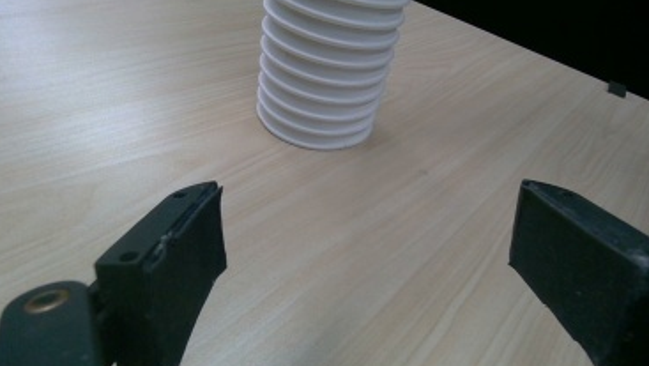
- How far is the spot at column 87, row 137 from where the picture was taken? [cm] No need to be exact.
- It's 23 centimetres away.
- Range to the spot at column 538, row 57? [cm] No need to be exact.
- The camera is 51 centimetres from the spot at column 538, row 57.
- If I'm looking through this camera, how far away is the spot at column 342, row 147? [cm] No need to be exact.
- Maybe 26 centimetres.
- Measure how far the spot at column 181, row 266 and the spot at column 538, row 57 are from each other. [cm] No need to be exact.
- Estimated: 57 centimetres.
